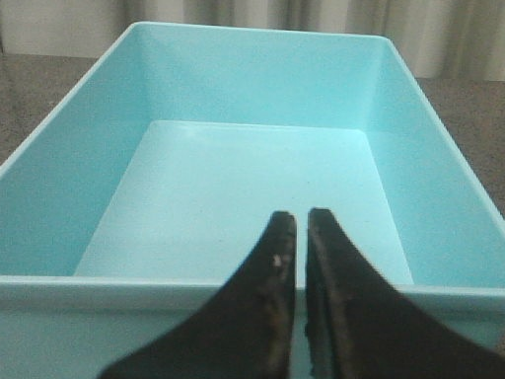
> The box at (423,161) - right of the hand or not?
yep
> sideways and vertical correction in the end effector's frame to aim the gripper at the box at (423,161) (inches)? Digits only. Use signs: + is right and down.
[3.4, 2.4]
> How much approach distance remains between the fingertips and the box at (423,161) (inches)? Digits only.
7.9
